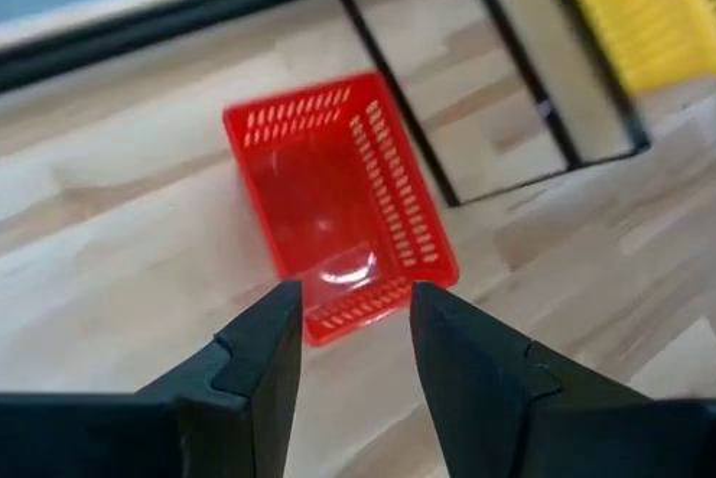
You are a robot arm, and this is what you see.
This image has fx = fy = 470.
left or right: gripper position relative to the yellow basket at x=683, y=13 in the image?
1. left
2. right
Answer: 1. left
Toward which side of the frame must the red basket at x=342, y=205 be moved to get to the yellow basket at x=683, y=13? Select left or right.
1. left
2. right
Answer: 2. right
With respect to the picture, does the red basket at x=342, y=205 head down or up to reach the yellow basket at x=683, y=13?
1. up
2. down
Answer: 1. up
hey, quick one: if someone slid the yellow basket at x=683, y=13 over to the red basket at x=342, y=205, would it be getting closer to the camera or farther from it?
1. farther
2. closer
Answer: 1. farther
